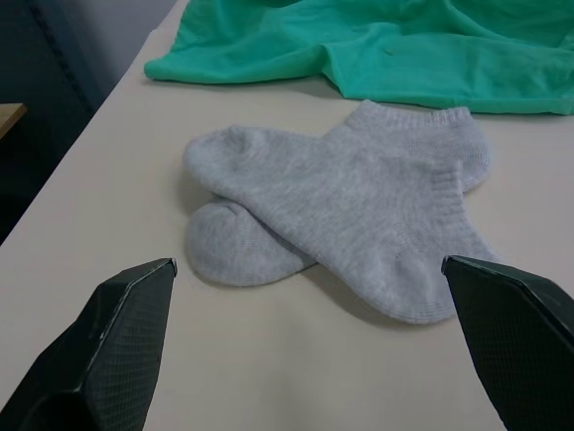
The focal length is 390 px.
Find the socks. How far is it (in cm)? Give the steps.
Location: (346, 227)
Edges: (191, 217), (465, 211)
Span in the image = √((465 - 191)² + (217 - 211)²) = 274 px
Actual span ≈ 14.8 cm
Distance from the camera = focal length · actual span / span in the image = 390 · 14.8 / 274 = 21.1 cm
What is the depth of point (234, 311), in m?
0.185
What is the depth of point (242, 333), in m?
0.178
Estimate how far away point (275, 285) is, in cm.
19.1
